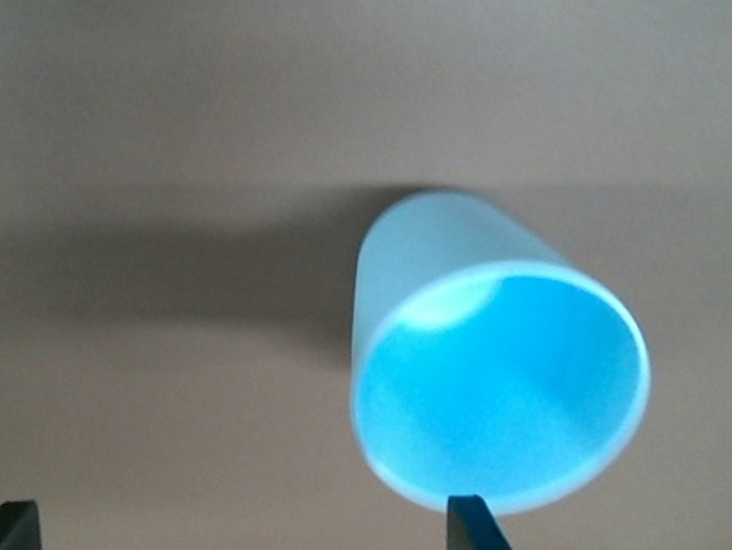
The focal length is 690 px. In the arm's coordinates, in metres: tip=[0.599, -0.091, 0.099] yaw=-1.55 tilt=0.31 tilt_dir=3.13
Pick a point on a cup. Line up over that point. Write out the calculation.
Cup: at (499, 363)
Going straight down, the gripper lands at: (262, 293)
Offset right in the image ≈ 0.083 m
Offset up in the image ≈ -0.013 m
Image right, in the arm's axes = (cos(yaw), sin(yaw)) = (cos(-1.55), sin(-1.55)) = (0.021, -1.000)
Image up, in the arm's axes = (-sin(yaw), cos(yaw)) = (1.000, 0.021)
Move = offset right × image right + offset up × image up = 0.083 × (0.021, -1.000) + (-0.013) × (1.000, 0.021) = (-0.011, -0.083) m
Goal = tip + move = (0.599, -0.091) + (-0.011, -0.083) = (0.588, -0.174) m
Length of the move = √((-0.011)² + (-0.083)²) = 0.084 m
Lined up before the move (within 0.02 m)? 0.084 ≥ 0.02, so no
